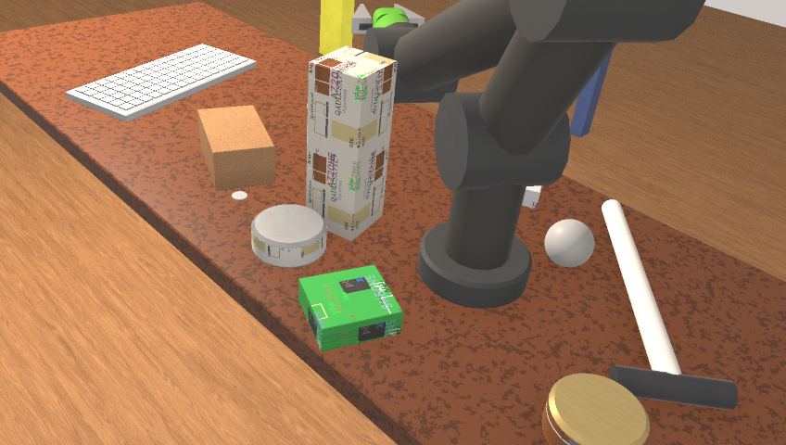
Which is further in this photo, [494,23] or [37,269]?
[37,269]

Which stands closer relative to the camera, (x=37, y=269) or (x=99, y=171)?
(x=99, y=171)

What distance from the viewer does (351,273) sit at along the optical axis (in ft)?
2.217

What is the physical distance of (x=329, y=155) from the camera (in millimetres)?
729

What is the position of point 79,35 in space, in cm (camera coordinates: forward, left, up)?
(124.5, 60.3, 35.9)

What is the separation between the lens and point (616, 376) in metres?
0.601

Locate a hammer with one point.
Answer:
[655,336]

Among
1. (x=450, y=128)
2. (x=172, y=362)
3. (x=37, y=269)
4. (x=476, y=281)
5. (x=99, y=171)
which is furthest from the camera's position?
(x=37, y=269)

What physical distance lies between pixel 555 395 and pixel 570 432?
0.121 feet

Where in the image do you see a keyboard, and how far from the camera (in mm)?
(160, 82), 1063 mm

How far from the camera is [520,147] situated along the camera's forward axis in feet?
1.949

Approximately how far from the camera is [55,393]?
1.338 m

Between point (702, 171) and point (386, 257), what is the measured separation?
2068 mm

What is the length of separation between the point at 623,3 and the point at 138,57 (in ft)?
3.241

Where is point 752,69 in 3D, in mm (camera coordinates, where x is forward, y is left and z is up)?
(3499, -1942, 824)

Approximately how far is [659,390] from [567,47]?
0.328 metres

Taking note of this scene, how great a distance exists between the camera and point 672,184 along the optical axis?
234.1 cm

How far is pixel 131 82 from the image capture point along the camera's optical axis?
41.45 inches

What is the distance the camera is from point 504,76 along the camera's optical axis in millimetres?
543
